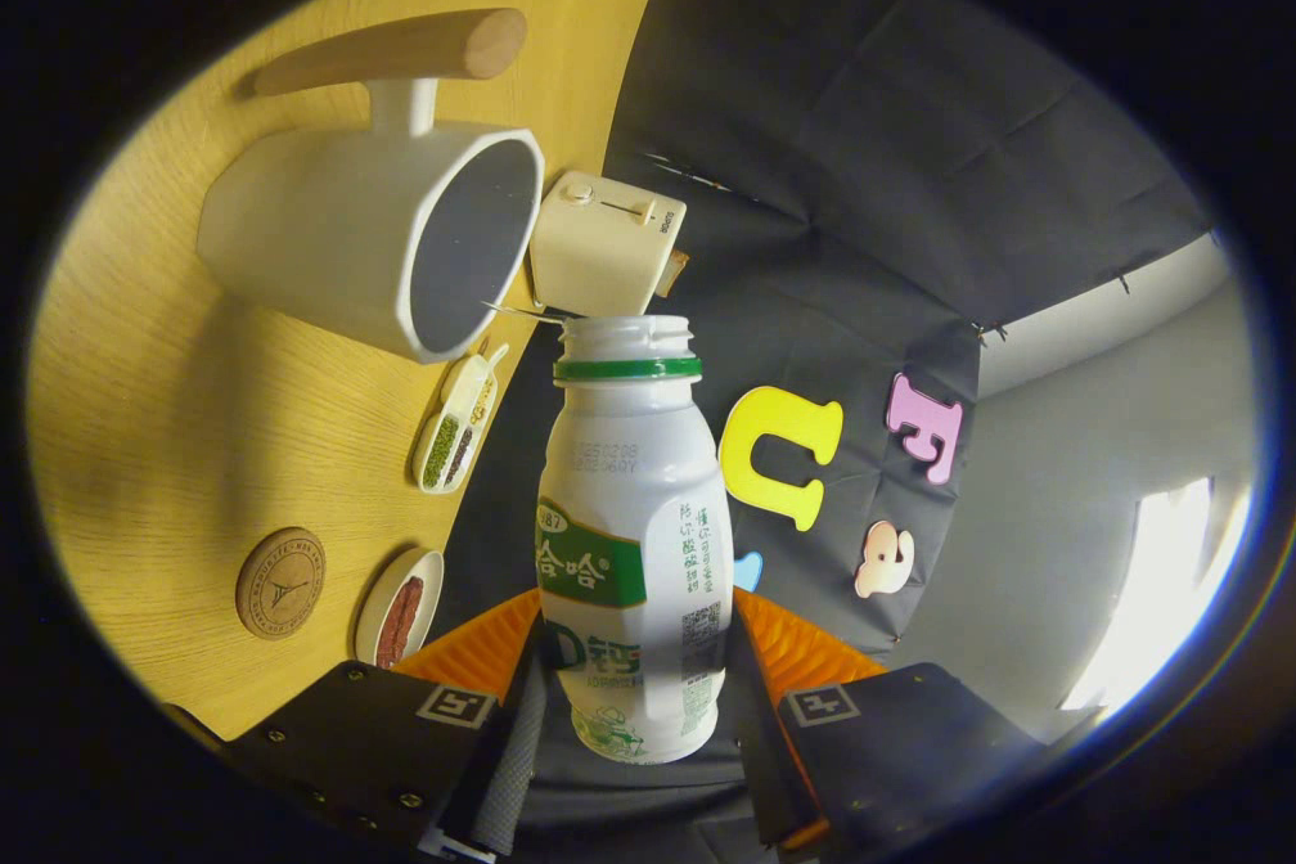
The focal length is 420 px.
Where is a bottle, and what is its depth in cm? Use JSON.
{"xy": [631, 532], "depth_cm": 9.4}
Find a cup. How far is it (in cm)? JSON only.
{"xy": [363, 233], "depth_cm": 7.0}
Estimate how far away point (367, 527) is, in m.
0.323
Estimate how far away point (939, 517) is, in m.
1.035
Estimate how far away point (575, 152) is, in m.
0.441
